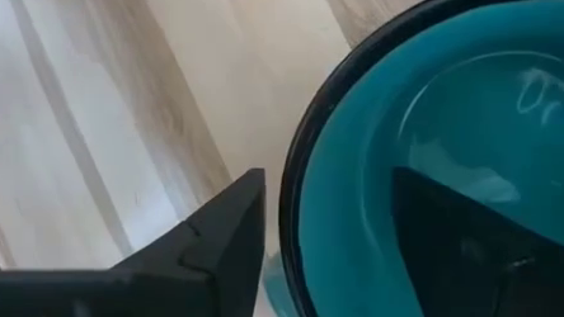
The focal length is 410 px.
Is 'go right' good advice for getting the gripper to the teal mug, judging by the camera view? -> yes
Suppose a check flags an error unless the teal mug sits left of the gripper from the camera's view. Would the check pass? -> no
